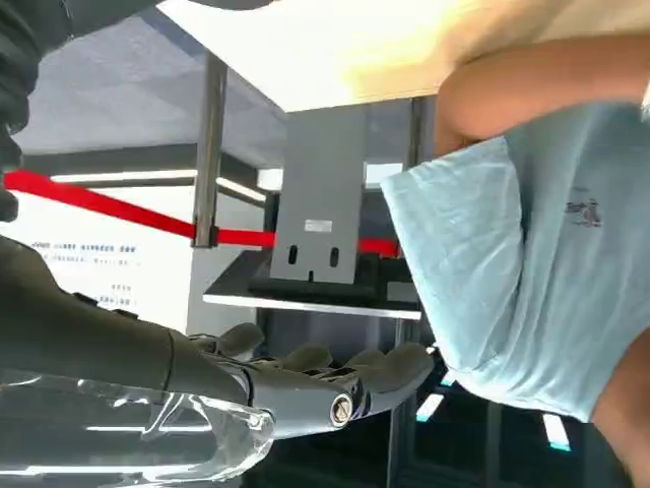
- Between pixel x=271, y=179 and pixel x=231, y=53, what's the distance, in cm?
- 328.5 cm.
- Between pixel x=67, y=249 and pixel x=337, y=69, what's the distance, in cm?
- 347.3 cm.
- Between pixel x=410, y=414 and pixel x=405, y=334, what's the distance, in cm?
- 61.0 cm.
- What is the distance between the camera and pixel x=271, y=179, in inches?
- 146.3 in.
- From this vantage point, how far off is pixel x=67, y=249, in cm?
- 331.5 cm.
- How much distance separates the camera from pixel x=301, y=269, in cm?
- 103.3 cm.
